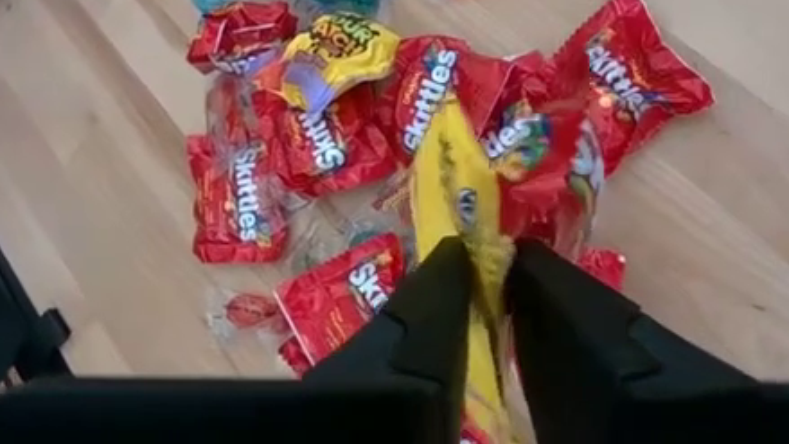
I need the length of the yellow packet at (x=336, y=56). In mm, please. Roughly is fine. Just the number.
64
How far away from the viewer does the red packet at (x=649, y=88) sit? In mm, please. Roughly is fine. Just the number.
265
